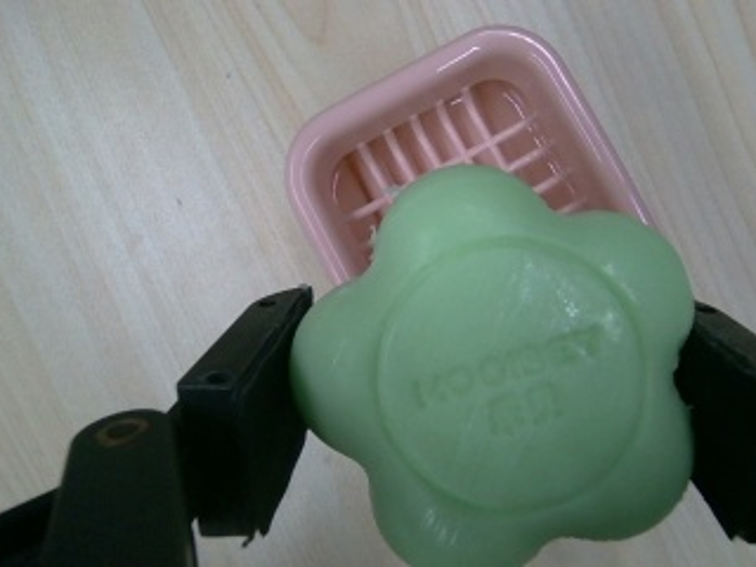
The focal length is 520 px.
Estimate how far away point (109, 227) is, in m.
0.172
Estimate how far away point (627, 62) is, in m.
0.173
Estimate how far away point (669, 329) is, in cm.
6.3
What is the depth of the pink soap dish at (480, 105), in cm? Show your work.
True span ≈ 8.6 cm
Edge pixels: (286, 179), (594, 120)
Apparent span = √((594 - 286)² + (179 - 120)²) = 314 px
Distance from the camera = focal length · true span / apparent span = 520 · 8.6 / 314 = 14.2 cm
